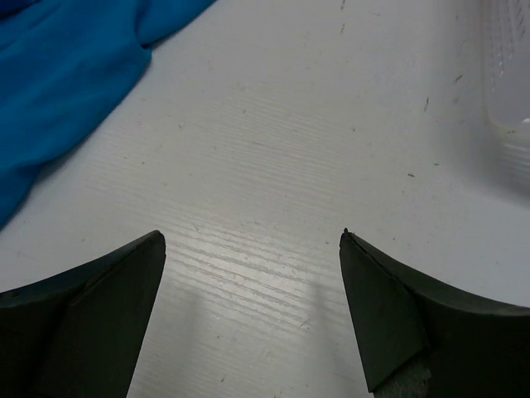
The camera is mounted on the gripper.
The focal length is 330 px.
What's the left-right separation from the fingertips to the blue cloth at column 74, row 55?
14.3 cm to the left, approximately.
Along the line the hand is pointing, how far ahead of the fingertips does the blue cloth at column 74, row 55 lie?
16.4 cm along the approach axis.
